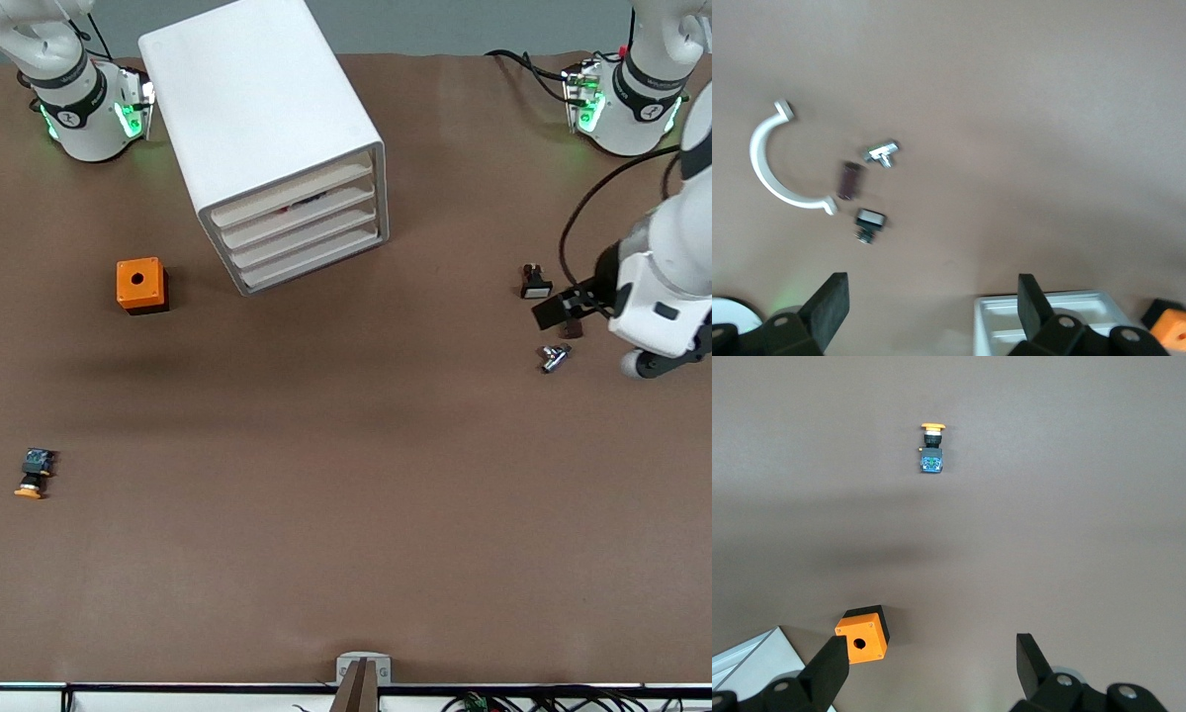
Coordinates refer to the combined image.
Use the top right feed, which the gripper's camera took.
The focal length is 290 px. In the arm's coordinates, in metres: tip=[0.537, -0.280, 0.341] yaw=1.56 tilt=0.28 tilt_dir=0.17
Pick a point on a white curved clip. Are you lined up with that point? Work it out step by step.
White curved clip: at (762, 166)
Spot straight below the gripper: (934, 146)
Error right in the image ≈ -0.290 m
Error up in the image ≈ -0.024 m
Image right, in the arm's axes = (cos(yaw), sin(yaw)) = (cos(1.56), sin(1.56)) = (0.011, 1.000)
Image up, in the arm's axes = (-sin(yaw), cos(yaw)) = (-1.000, 0.011)
Move = error right × image right + error up × image up = -0.290 × (0.011, 1.000) + (-0.024) × (-1.000, 0.011) = (0.021, -0.290) m
Goal = tip + move = (0.537, -0.280) + (0.021, -0.290) = (0.558, -0.570) m
Length of the move = √(0.021² + (-0.290)²) = 0.291 m
Lined up (within 0.02 m)? 0.291 ≥ 0.02, so no
